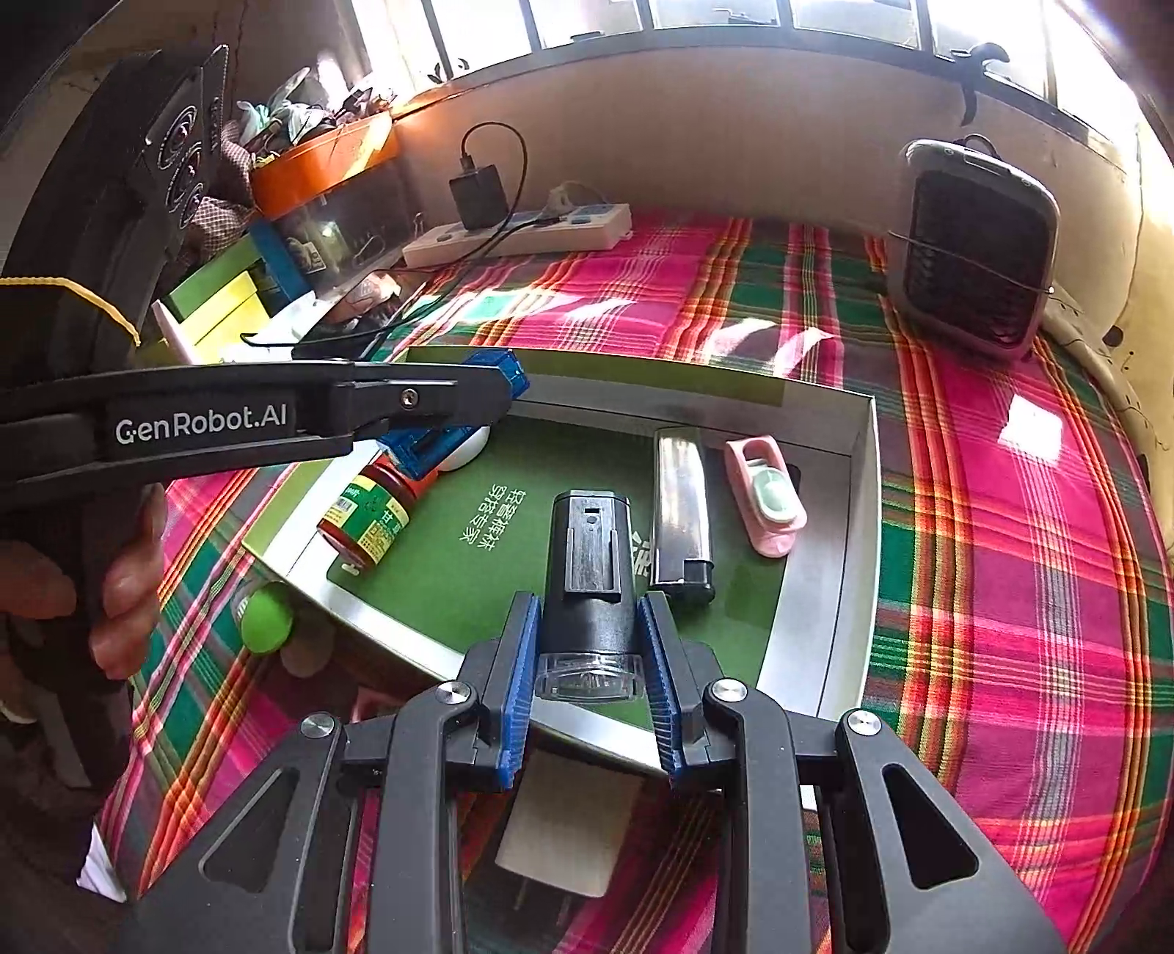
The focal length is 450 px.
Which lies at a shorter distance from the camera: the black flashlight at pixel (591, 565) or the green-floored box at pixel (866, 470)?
The black flashlight
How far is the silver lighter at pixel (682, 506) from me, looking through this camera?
163 mm
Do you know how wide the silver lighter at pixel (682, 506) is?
20 mm
